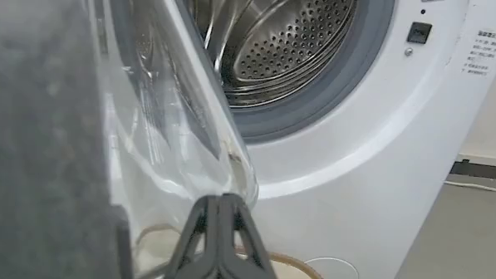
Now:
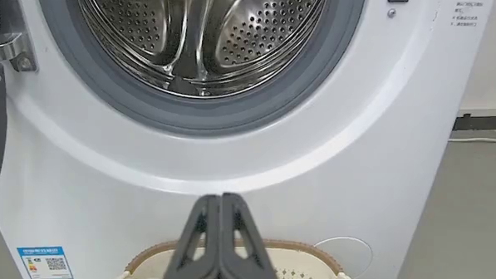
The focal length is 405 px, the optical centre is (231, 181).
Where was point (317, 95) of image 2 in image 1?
[328, 118]
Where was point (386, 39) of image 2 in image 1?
[400, 76]
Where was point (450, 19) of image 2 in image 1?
[462, 66]
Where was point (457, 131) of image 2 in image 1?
[454, 175]
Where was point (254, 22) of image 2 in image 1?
[275, 41]
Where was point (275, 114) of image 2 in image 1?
[285, 130]
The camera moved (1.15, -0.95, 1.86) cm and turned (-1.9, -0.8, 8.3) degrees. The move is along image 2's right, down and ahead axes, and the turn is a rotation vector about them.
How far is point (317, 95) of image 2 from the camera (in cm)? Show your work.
Same point in image 1: (328, 118)
Lens distortion: small
Without the rotation = (328, 118) rotated by (1.9, 0.8, -8.3) degrees = (323, 90)
Parallax in x = 323 − 317 = 6 px, too small to triangulate
Depth by eye ≈ 48.2 cm
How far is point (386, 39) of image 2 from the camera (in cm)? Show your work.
Same point in image 1: (400, 76)
Lens distortion: small
Without the rotation = (400, 76) rotated by (1.9, 0.8, -8.3) degrees = (390, 37)
Parallax in x = 390 − 386 = 4 px, too small to triangulate
Depth by eye ≈ 44.3 cm
